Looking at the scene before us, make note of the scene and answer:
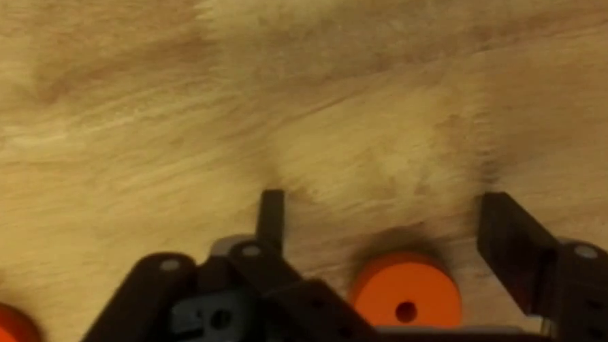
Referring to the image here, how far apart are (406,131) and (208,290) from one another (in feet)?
0.280

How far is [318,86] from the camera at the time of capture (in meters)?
0.160

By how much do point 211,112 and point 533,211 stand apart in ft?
0.373

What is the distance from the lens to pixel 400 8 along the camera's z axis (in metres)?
0.156

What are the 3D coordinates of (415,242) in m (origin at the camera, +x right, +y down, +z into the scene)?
(0.038, 0.025, 0.173)

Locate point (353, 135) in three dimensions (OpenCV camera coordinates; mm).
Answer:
(16, -12, 164)

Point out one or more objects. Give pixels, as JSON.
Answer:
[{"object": "orange ring", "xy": [406, 292]}]

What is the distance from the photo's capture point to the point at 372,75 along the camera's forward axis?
0.160 metres

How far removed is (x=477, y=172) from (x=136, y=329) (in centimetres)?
12.1

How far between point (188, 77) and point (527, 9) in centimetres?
10.9

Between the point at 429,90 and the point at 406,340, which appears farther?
the point at 429,90

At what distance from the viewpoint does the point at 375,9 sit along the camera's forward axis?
0.511 feet

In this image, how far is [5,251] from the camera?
0.164m

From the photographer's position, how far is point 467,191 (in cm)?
17.0

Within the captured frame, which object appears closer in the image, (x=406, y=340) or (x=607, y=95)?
(x=406, y=340)

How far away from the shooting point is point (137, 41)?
0.502 feet

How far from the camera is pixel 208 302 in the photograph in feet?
0.370
